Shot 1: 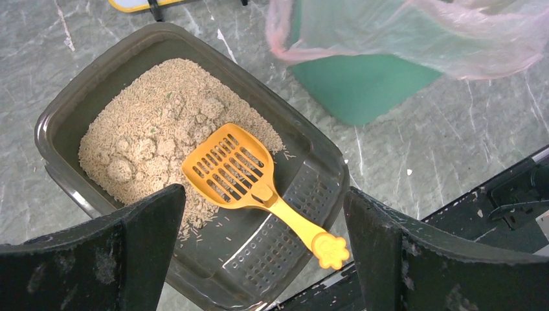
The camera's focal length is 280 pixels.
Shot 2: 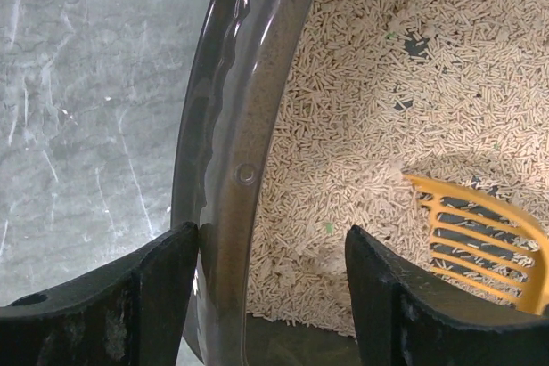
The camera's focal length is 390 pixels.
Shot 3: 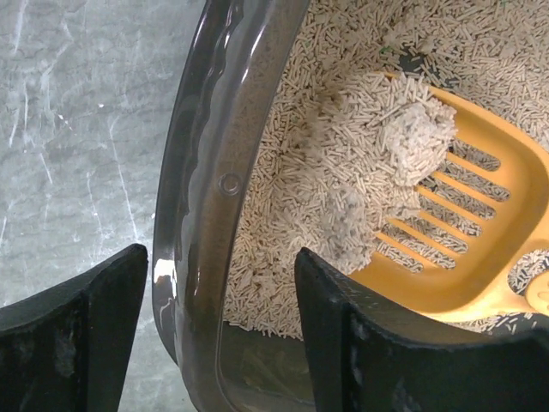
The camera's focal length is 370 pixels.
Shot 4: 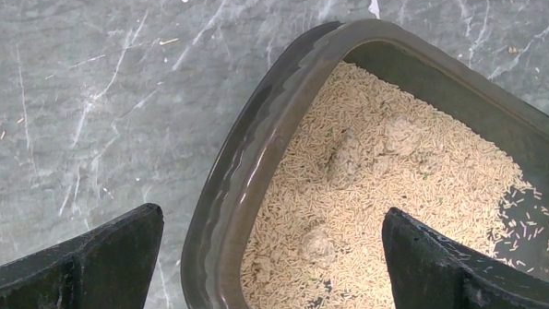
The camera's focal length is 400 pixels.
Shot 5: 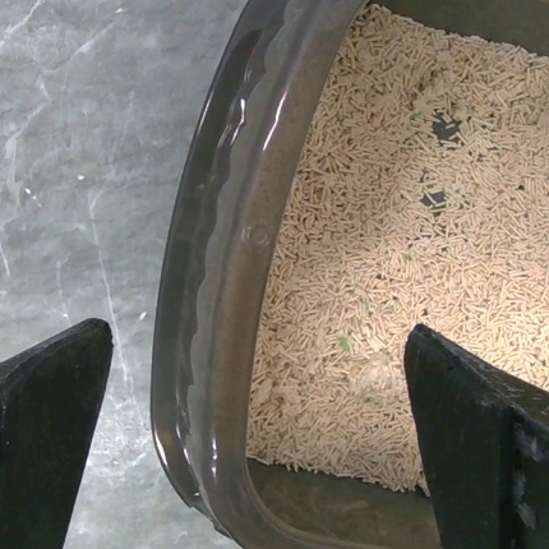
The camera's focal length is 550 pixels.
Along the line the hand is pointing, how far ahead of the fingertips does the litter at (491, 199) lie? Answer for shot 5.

122 millimeters.

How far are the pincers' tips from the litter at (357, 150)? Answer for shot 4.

194 millimeters.

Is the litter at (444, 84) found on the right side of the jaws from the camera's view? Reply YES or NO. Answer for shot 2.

YES.

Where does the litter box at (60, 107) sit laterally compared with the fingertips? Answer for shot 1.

Left: 227 millimeters.

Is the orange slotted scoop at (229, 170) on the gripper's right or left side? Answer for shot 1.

Left.

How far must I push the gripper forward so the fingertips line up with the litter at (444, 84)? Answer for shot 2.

115 millimeters.

